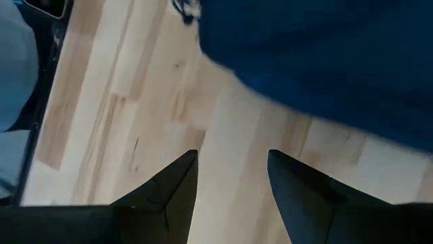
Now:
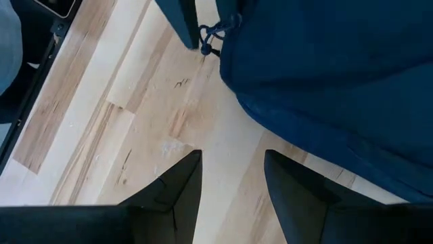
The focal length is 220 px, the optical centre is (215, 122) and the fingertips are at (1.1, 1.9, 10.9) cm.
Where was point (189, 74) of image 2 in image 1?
[184, 55]
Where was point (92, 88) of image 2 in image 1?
[95, 83]
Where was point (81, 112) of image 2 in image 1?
[88, 109]
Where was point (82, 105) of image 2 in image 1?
[89, 101]
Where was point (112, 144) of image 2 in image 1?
[120, 134]
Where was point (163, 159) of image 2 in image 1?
[170, 142]
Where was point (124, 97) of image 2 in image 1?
[125, 87]
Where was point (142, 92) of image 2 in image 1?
[142, 80]
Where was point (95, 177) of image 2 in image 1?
[109, 167]
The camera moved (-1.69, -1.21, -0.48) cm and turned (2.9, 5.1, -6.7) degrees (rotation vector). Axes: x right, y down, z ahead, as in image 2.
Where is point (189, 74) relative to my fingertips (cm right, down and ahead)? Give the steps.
In image 1: (184, 55)
Lens distortion: small
With the camera's turn undone = (184, 55) rotated by (-2.9, -5.1, 6.7) degrees = (172, 62)
Disparity in x = 172 − 189 = -17 px
Pixels from centre = 172 − 215 = -43 px
Depth = (focal length × move right − pixels from centre × move ahead) / disparity = (220 × (-1.69) − (-43) × (-0.48)) / (-17) = (-371.8 − 20.64) / (-17) = -392.44 / (-17) = 23.1 cm
Right of the camera = (x − centre x) × depth / focal length = (189 − 215) × 23.1 / 220 = -2.7 cm
Down from the camera = (y − centre y) × depth / focal length = (74 − 122) × 23.1 / 220 = -5.0 cm
Offset = (right, down, depth) − fingertips = (-2.7, -5.0, 23.1) − (1.1, 1.9, 10.9) = (-3.8, -6.9, 12.2) cm
Is that point where the fingertips would close? no
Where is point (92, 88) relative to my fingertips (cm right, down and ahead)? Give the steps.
In image 1: (95, 83)
Lens distortion: small
With the camera's turn undone = (95, 83) rotated by (-2.9, -5.1, 6.7) degrees = (75, 77)
Disparity in x = 75 − 92 = -17 px
Pixels from centre = 75 − 215 = -140 px
Depth = (focal length × move right − pixels from centre × move ahead) / disparity = (220 × (-1.69) − (-140) × (-0.48)) / (-17) = (-371.8 − 67.2) / (-17) = -439 / (-17) = 25.8 cm
Right of the camera ≈ -14.6 cm
Down from the camera ≈ -4.1 cm
Offset = (right, down, depth) − fingertips = (-14.6, -4.1, 25.8) − (1.1, 1.9, 10.9) = (-15.7, -6.0, 14.9) cm
Is that point where the fingertips would close? no
